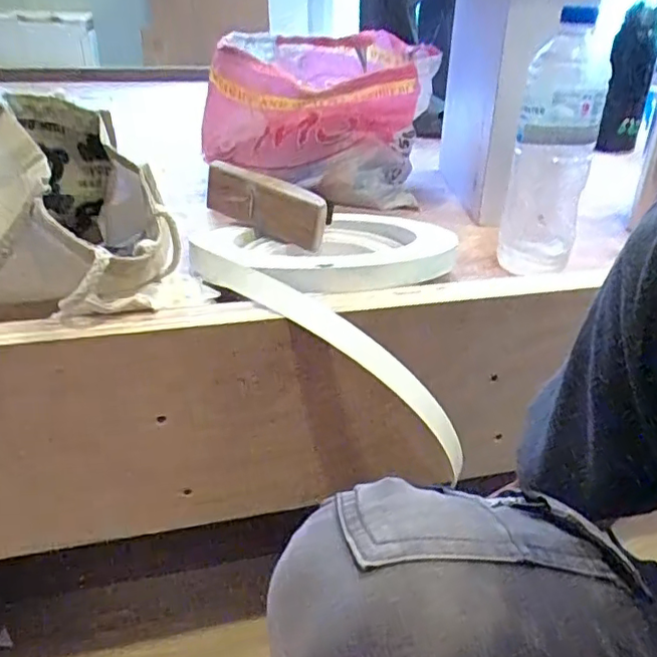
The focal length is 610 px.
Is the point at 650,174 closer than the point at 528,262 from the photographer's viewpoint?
No

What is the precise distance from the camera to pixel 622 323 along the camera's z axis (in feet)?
0.98

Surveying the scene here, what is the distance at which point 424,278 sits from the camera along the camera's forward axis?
0.55m

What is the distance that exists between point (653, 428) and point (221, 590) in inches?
23.90

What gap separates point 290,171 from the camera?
2.751 ft

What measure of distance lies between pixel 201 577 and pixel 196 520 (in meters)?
0.24

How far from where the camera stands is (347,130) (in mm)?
819

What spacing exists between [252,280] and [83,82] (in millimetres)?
1124

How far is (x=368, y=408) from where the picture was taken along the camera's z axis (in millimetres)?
543

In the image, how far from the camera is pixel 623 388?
30.6 cm

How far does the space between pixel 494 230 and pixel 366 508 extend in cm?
60.2

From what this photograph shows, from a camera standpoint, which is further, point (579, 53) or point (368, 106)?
point (368, 106)

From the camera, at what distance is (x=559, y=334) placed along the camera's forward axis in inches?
21.95

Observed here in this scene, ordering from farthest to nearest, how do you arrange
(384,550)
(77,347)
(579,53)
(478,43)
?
(478,43) > (579,53) > (77,347) > (384,550)

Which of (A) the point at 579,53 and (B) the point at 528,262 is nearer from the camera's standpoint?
(A) the point at 579,53

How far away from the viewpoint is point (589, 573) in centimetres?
28.4

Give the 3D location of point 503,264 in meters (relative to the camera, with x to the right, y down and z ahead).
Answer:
(0.191, -0.069, 0.667)

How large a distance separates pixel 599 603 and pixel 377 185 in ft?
2.21

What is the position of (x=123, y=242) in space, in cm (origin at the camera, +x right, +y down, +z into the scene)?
(-21.2, -8.9, 63.3)

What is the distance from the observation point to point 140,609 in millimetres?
730

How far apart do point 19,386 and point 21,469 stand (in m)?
0.08

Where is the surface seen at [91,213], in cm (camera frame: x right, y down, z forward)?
(-24.3, -11.8, 63.1)

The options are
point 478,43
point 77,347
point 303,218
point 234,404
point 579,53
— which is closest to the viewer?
point 77,347
